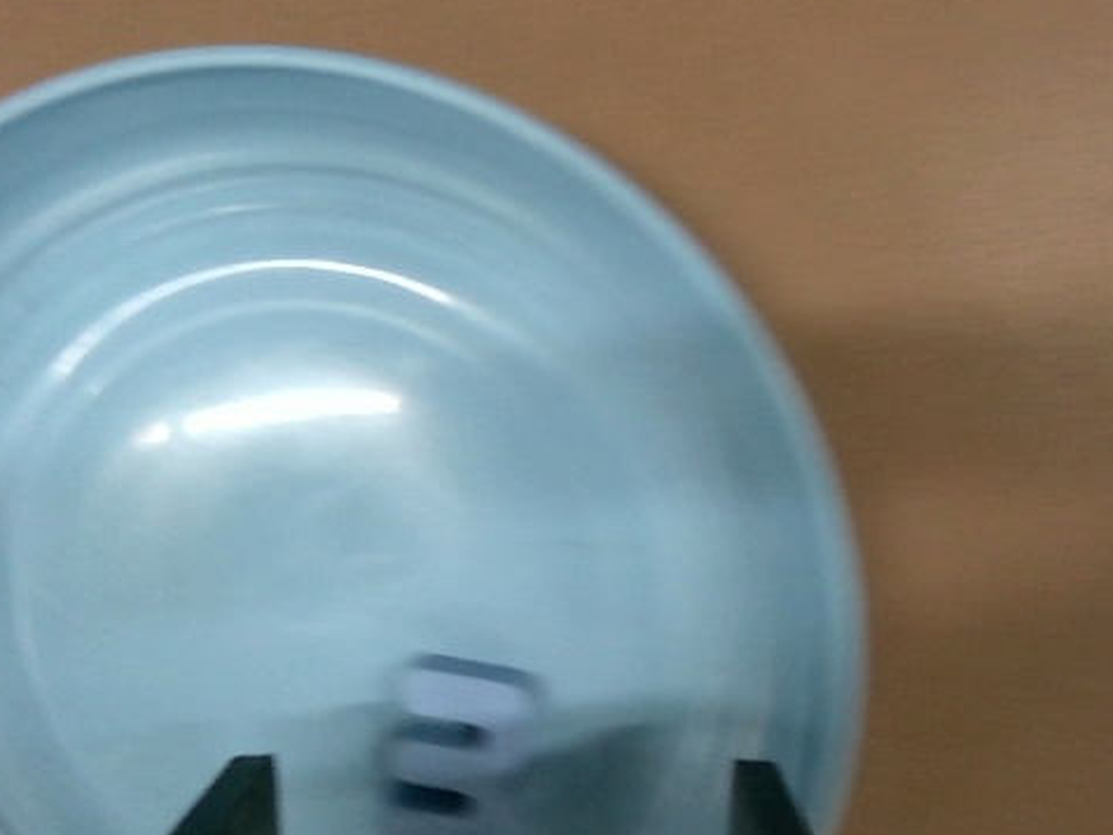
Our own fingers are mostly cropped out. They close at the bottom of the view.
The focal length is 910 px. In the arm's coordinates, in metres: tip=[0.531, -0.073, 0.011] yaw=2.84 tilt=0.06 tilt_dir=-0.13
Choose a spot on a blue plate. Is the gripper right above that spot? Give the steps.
Blue plate: pixel (249, 377)
Where the gripper would land: (506, 808)
Offset right in the picture ≈ -0.046 m
Offset up in the picture ≈ 0.081 m
Picture right, in the arm's axes = (cos(yaw), sin(yaw)) = (cos(2.84), sin(2.84)) = (-0.955, 0.297)
Picture up, in the arm's axes = (-sin(yaw), cos(yaw)) = (-0.297, -0.955)
Move = offset right · picture right + offset up · picture up = -0.046 · (-0.955, 0.297) + 0.081 · (-0.297, -0.955) = (0.020, -0.091) m
New position = tip + move = (0.531, -0.073) + (0.020, -0.091) = (0.551, -0.164) m
Length of the move = √(0.020² + (-0.091)²) = 0.093 m
Lined up (within 0.02 m)? 0.093 ≥ 0.02, so no
